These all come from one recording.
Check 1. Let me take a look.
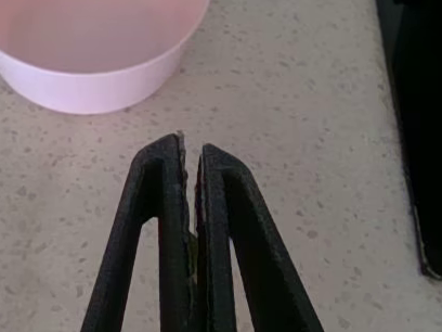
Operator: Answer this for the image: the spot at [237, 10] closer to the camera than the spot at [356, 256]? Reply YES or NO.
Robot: NO
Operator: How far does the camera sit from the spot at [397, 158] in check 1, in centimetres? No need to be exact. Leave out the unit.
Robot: 36
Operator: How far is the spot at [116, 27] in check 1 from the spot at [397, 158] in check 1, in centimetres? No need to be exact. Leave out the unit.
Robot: 16
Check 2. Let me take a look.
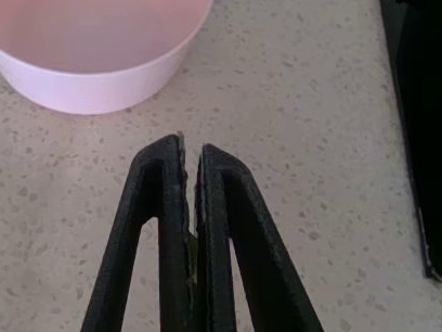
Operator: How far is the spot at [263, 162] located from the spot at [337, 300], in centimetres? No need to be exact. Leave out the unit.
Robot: 8
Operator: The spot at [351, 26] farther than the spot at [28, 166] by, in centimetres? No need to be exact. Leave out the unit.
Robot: 8
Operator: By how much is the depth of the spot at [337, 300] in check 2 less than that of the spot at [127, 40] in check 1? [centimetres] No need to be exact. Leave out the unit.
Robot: 6
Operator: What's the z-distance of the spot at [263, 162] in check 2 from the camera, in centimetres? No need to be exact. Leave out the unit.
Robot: 35
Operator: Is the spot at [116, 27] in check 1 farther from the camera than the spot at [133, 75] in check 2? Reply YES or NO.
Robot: YES
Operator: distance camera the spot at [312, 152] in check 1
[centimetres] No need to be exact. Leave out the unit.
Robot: 36
